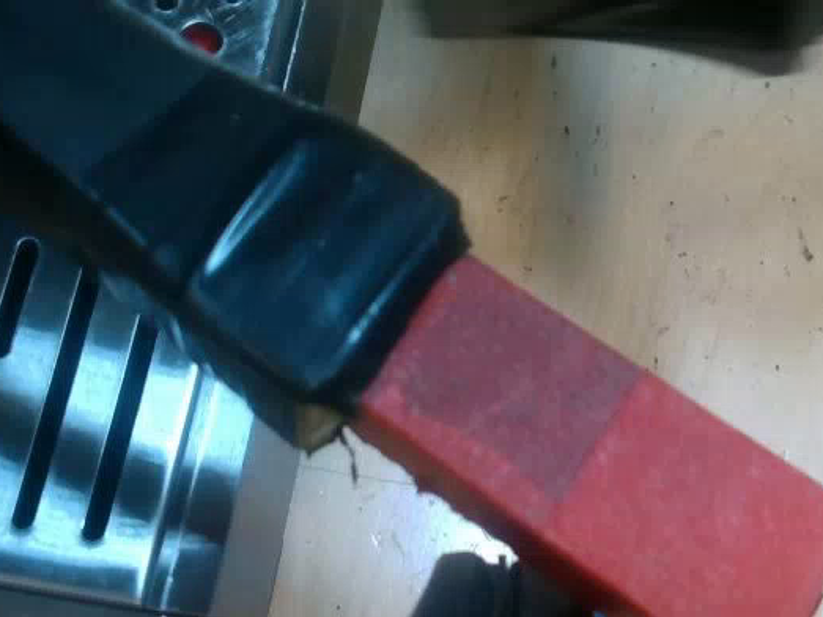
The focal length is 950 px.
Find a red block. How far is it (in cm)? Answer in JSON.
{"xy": [647, 504], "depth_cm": 9.0}
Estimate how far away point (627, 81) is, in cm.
31.8
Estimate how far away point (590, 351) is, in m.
0.094
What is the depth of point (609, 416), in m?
0.092
